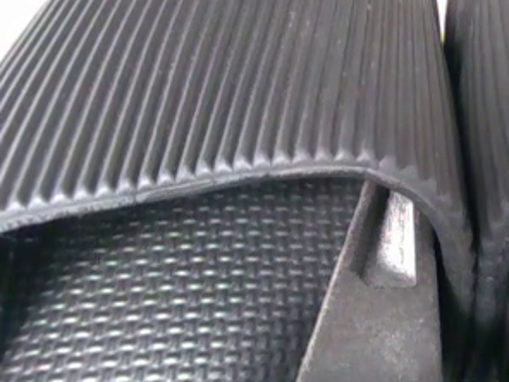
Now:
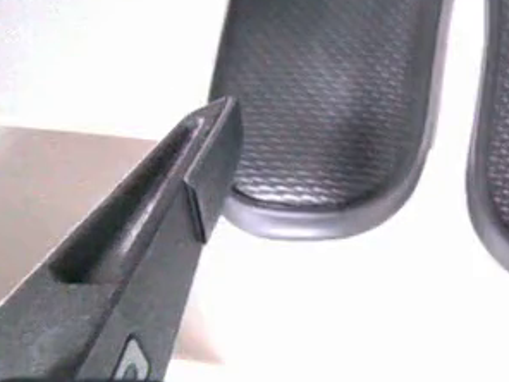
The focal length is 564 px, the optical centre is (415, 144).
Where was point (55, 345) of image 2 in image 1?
on the gripper
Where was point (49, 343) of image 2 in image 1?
on the gripper
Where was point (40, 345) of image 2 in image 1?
on the gripper
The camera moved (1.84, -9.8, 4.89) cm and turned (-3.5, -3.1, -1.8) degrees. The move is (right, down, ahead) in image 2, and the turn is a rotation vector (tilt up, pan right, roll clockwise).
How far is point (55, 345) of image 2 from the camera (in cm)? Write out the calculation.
Same point in image 1: it moves with the camera, so can't triangulate
Estimated depth ≈ 6.4 cm
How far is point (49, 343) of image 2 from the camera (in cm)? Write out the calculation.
Same point in image 1: it moves with the camera, so can't triangulate
Estimated depth ≈ 6.4 cm
